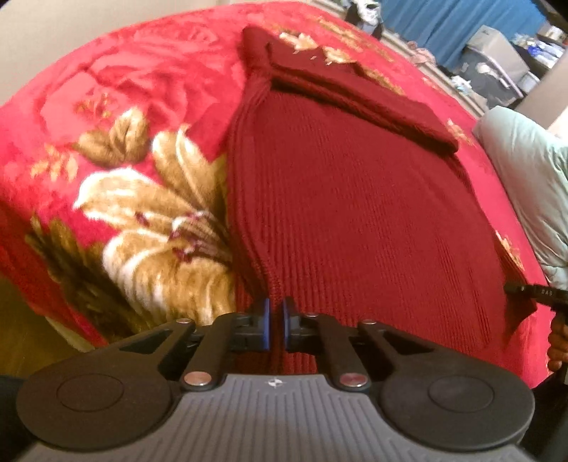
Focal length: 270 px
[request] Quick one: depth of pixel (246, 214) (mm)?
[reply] 177 millimetres.
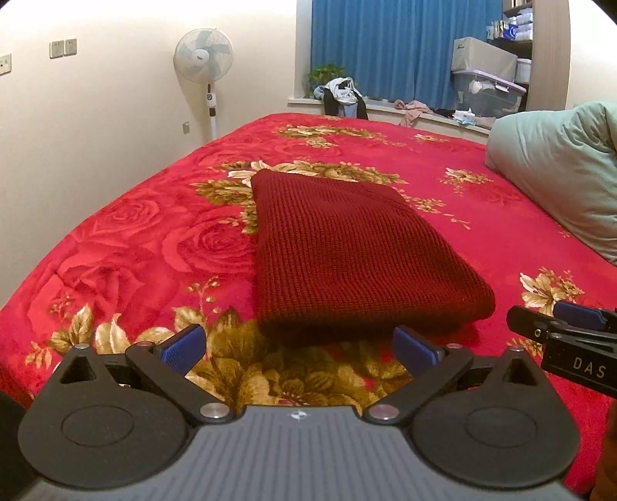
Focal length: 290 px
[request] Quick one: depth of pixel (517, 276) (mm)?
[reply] 399 millimetres.
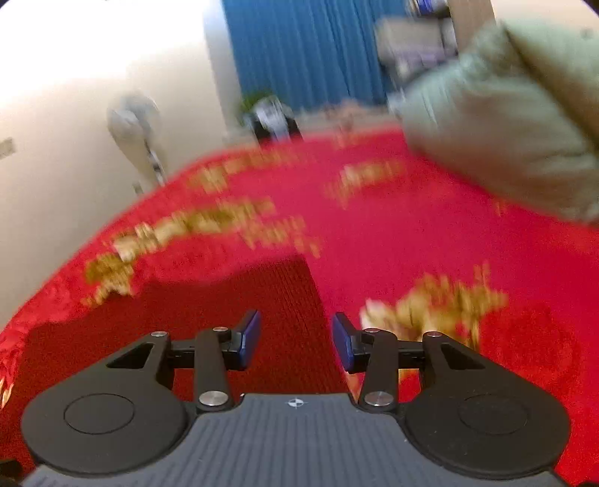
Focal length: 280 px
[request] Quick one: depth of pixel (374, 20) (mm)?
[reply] 1862 millimetres.
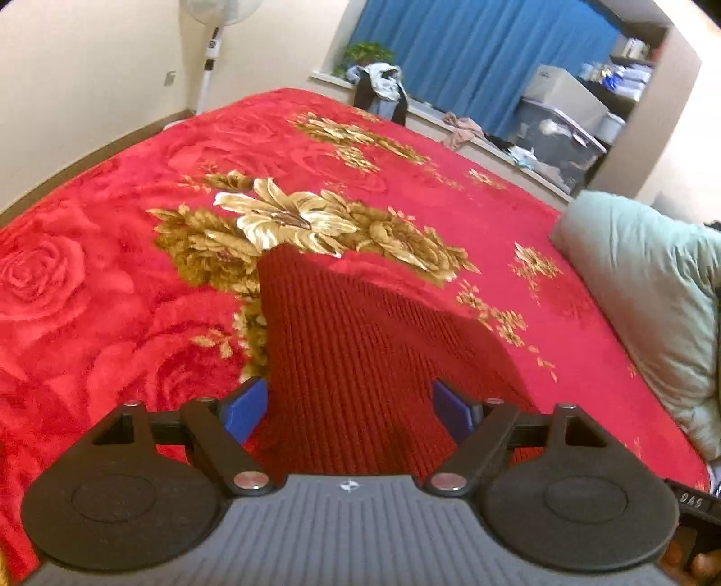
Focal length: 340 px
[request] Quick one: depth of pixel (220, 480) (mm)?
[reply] 60 millimetres.
